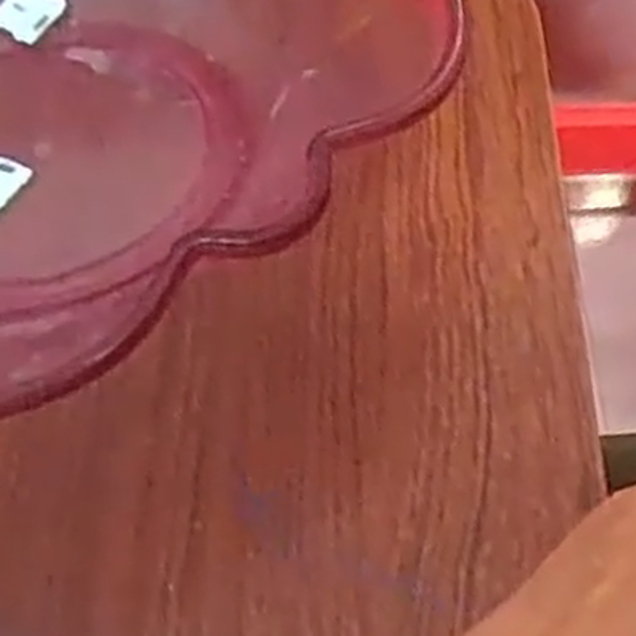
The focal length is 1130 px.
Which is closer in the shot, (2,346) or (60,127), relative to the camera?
(2,346)

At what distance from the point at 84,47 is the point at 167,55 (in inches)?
1.25

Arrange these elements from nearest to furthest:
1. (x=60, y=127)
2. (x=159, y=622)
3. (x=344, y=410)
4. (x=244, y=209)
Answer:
(x=159, y=622), (x=344, y=410), (x=244, y=209), (x=60, y=127)

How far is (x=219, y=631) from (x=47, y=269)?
0.12 meters

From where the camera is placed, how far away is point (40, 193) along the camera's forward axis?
35.3 cm

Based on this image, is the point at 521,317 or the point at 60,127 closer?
the point at 521,317

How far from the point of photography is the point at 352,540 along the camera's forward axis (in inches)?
10.96

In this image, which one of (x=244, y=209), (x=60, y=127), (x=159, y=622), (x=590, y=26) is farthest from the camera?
(x=590, y=26)

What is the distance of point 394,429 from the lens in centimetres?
29.7

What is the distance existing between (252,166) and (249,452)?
93mm

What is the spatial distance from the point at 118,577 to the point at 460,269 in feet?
0.42

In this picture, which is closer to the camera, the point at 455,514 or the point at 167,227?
the point at 455,514

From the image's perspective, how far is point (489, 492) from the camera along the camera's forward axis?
0.28 meters

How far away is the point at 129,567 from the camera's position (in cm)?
27.9

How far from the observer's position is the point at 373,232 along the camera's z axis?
335 millimetres

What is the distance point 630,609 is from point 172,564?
14.3 cm

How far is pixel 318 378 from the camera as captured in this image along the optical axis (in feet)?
1.00

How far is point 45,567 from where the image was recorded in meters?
0.28

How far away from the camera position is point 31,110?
0.38 meters

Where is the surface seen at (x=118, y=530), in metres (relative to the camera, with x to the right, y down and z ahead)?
(-0.049, 0.052, 0.285)

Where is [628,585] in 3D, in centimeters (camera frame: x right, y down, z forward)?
(4.5, 3.9, 16.4)

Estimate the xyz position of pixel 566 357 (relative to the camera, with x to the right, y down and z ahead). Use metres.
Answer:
(0.069, 0.011, 0.308)

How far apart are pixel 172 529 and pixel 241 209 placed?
9.8 cm
